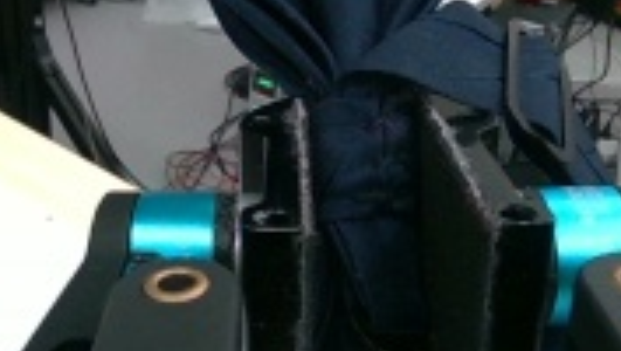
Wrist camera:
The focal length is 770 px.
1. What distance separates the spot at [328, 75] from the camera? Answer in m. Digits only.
0.096
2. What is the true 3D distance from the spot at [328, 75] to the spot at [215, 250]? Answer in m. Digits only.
0.028
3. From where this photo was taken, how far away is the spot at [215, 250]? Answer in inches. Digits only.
3.3
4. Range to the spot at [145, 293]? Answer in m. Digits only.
0.067
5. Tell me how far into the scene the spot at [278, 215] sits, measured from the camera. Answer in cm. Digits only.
8.2
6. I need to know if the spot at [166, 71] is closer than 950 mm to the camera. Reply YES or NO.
NO.
